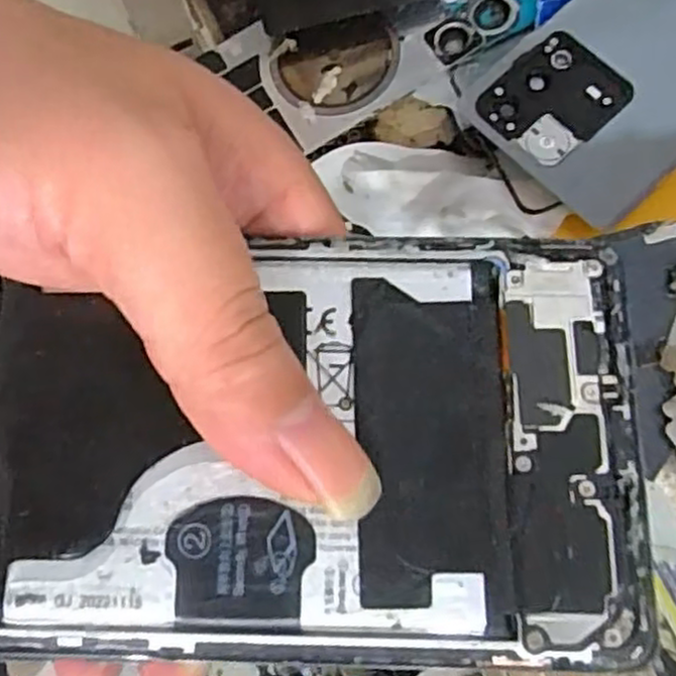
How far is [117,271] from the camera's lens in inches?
4.27

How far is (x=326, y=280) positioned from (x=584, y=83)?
0.19 metres

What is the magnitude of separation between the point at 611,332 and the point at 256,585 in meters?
0.08

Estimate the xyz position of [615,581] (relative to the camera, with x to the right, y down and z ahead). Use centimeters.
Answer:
(4.6, 4.0, 12.7)

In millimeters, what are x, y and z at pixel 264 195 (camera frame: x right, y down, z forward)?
(-14, -27, 137)

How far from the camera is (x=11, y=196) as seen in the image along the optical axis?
10.5 centimetres

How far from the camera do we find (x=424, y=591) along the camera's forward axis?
0.414 feet

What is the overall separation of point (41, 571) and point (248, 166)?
7.9cm

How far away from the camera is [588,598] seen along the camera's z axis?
126 mm

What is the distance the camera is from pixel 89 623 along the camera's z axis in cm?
12.5

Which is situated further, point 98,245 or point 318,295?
point 318,295

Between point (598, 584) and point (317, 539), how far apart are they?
4.7 centimetres

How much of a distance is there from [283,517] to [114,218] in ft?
0.19

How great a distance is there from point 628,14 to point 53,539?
269mm

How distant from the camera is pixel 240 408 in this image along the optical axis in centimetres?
11.5

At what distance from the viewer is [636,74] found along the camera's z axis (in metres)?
0.27

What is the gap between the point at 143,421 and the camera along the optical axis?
0.429ft

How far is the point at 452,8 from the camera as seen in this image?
292 mm

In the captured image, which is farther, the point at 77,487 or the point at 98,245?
the point at 77,487

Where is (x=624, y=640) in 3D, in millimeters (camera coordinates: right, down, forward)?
(47, 49, 126)
